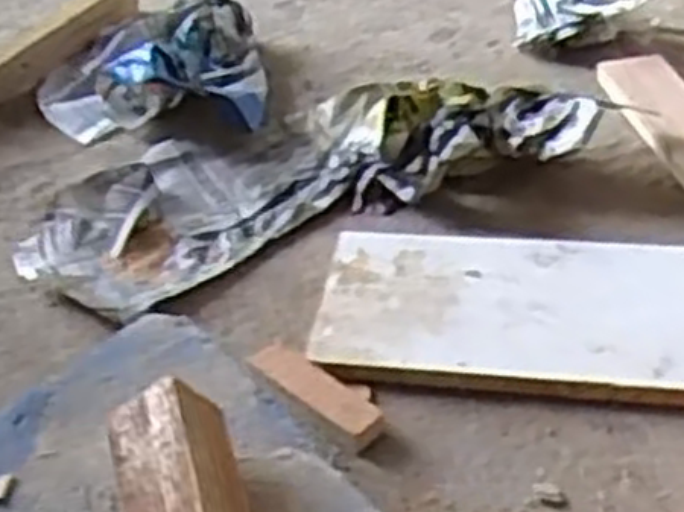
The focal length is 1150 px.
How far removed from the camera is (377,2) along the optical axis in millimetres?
1172

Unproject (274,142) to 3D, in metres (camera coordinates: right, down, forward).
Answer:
(-0.058, -0.097, 0.973)

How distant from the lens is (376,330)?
78.1 cm

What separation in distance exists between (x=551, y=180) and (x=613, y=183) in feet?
0.159

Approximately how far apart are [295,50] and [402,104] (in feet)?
0.691

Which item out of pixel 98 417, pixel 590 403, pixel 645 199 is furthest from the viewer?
pixel 645 199

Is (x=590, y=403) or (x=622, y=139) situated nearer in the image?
(x=590, y=403)

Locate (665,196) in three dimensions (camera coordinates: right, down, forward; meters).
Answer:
(0.250, -0.046, 0.899)

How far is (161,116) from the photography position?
0.998m

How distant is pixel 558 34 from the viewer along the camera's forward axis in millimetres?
1037

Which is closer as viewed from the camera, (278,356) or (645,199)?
(278,356)

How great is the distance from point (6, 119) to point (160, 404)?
1.752ft

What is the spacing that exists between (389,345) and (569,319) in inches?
4.79

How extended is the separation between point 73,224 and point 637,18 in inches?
21.39

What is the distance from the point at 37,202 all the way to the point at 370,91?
29.4cm

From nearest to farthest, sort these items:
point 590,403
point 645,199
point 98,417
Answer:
point 98,417 → point 590,403 → point 645,199

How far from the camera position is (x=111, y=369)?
68.8 centimetres

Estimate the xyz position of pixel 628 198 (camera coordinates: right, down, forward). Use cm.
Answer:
(22.2, -4.5, 90.1)

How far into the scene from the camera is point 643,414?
733mm

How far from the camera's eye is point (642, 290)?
0.788m

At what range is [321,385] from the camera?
751mm

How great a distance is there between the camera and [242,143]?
96.6cm
